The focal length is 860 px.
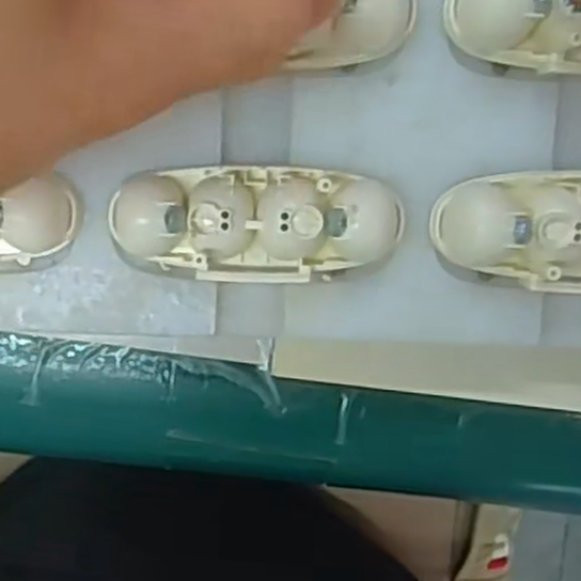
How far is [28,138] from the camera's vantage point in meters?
0.12

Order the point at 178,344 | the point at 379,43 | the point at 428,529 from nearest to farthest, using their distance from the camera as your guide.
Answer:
the point at 379,43 < the point at 178,344 < the point at 428,529

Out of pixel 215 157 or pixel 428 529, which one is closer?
pixel 215 157

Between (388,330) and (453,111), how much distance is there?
0.05 metres

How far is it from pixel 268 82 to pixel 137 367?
0.261ft

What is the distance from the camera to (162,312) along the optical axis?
0.648 feet

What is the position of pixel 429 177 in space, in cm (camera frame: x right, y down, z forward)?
(3.1, -2.6, 19.9)

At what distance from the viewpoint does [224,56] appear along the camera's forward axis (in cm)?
14.0

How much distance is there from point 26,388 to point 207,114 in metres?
0.09

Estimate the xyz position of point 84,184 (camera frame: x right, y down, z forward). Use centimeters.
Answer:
(-4.7, -2.4, 19.3)

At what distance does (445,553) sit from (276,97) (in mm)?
265

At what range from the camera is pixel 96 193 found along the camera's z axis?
194 mm

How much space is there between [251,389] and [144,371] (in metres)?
0.03

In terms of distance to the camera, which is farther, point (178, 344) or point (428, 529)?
point (428, 529)

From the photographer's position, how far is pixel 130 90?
5.15 inches

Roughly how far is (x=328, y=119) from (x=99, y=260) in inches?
2.41

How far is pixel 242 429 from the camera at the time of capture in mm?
224

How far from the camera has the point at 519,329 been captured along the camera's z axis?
0.20 metres

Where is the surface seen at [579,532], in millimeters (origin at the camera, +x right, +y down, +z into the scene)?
(352, 299, 1105)

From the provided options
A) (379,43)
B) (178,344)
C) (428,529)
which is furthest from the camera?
(428,529)

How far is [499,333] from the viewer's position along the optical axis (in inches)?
7.98

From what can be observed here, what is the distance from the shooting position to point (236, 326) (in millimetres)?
200

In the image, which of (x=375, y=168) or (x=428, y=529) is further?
(x=428, y=529)
